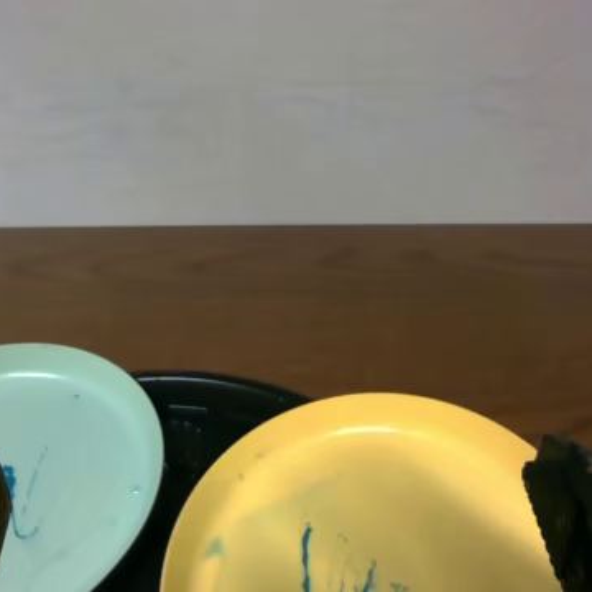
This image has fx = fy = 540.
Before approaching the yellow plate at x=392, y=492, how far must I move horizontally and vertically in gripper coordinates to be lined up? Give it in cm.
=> right 6.8 centimetres, then down 12.9 centimetres
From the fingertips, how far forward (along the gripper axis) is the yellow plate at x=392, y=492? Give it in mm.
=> about 128 millimetres
